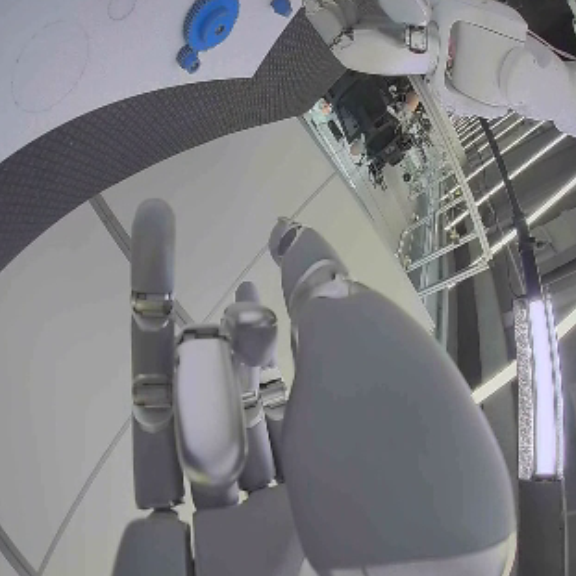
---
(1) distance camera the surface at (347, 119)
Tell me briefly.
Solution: Somewhere near 1.90 m.
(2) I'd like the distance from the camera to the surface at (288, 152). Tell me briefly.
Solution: Maybe 1.40 m.
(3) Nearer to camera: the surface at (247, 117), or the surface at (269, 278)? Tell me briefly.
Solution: Looks like the surface at (247, 117).
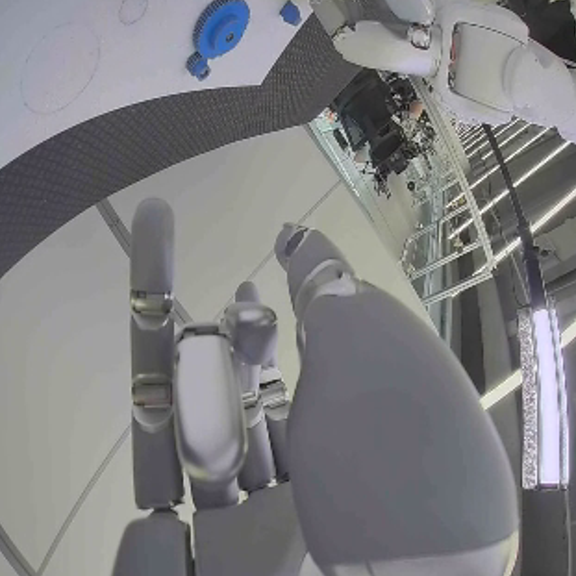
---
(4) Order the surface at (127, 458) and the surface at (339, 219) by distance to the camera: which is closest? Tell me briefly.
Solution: Closer: the surface at (127, 458)
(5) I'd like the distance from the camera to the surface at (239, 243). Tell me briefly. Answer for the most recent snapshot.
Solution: Somewhere near 1.30 m.
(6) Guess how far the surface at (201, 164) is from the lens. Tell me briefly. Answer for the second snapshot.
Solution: The depth is 1.28 m.
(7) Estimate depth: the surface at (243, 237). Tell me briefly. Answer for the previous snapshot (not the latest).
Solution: Estimated at 1.30 m.
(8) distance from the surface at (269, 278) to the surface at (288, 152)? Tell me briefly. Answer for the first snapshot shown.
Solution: Approximately 0.60 m.
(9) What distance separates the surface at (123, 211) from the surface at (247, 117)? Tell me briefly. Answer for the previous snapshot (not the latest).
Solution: I get 0.98 m.
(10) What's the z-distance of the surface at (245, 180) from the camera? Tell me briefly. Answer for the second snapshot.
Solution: Depth: 1.35 m.
